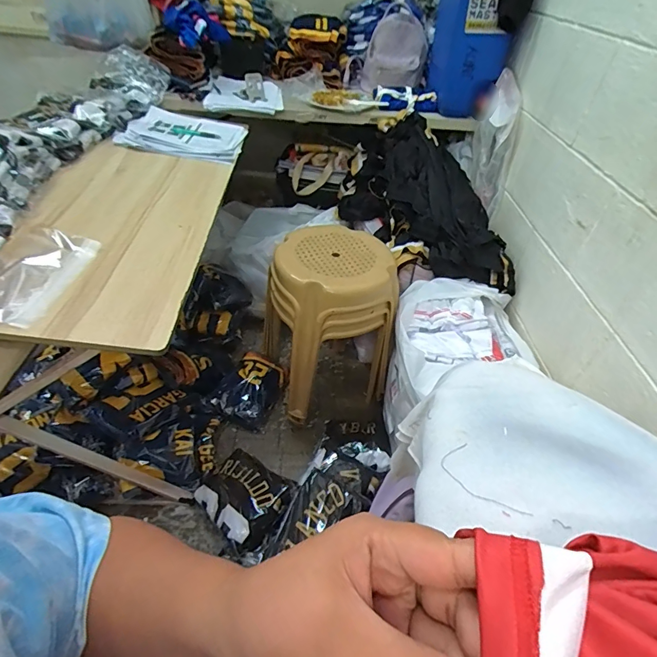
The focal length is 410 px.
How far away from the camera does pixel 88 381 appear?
1127mm

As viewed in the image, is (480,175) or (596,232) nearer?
(596,232)

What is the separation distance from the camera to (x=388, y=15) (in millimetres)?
1345

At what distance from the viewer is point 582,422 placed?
469 millimetres

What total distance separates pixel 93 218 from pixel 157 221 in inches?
4.56

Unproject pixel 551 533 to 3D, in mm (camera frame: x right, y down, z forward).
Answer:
(179, 165, 330)

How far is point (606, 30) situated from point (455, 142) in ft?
2.089

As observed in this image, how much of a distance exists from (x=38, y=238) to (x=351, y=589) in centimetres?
79.7

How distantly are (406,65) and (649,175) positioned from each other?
3.059 feet

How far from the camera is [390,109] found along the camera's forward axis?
134.1 centimetres

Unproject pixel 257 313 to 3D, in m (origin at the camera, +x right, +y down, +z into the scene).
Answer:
(-0.269, -0.058, 1.563)

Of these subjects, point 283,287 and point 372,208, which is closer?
point 283,287

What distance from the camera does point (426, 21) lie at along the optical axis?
1370 millimetres

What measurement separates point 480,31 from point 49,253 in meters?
1.204

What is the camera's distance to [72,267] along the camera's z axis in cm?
70.2

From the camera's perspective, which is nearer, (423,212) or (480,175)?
(423,212)

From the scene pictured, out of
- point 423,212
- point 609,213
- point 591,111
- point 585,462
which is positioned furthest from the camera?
point 423,212

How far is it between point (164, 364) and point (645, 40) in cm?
132.0

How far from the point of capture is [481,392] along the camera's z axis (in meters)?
0.529

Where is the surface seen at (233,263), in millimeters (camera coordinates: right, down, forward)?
(-349, -238, 1504)

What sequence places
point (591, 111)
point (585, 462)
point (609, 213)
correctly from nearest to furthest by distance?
point (585, 462)
point (609, 213)
point (591, 111)

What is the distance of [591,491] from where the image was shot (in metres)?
0.371

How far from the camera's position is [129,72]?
1.128 m
